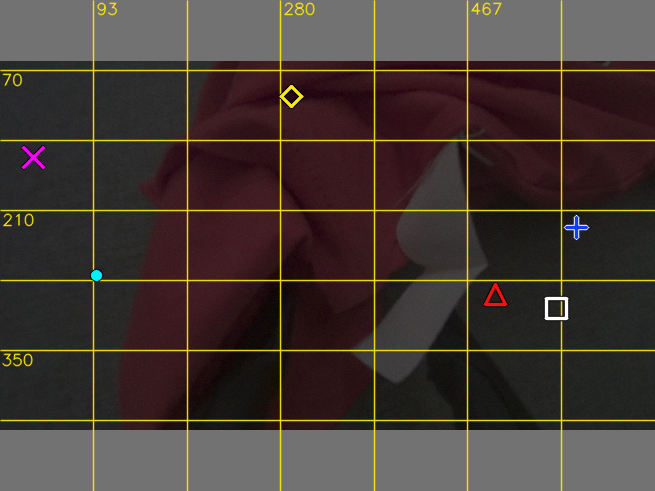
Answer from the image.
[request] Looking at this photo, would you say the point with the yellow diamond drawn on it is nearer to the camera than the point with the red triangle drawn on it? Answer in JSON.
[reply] {"result": true}
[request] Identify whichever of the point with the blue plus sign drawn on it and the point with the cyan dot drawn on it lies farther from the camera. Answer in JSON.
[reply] {"result": "point with the blue plus sign drawn on it"}
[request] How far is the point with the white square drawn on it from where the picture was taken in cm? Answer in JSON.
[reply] {"result_cm": 13}
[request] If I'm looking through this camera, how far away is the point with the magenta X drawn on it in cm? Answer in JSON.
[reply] {"result_cm": 13}
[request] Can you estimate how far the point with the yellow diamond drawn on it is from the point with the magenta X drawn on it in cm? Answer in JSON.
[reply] {"result_cm": 10}
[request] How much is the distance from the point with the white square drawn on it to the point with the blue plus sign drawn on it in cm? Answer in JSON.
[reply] {"result_cm": 4}
